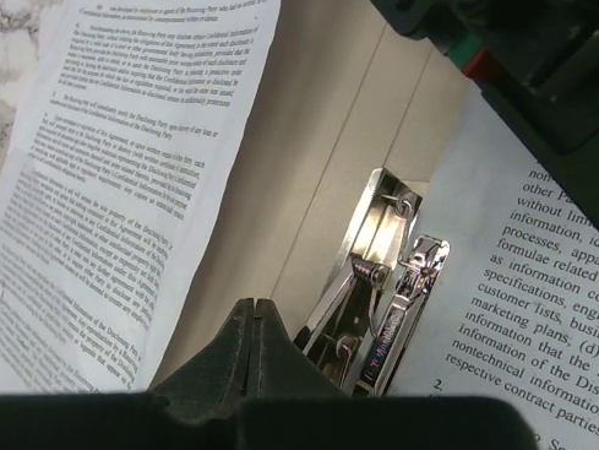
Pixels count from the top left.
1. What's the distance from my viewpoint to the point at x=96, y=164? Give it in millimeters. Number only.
247
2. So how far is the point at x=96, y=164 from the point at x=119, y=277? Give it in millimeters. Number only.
67
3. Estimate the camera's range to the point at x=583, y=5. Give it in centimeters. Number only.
5.2
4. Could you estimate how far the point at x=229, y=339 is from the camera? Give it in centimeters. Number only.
11.1
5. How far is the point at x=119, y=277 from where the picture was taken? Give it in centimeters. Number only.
21.6
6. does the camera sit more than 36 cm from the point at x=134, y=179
nope
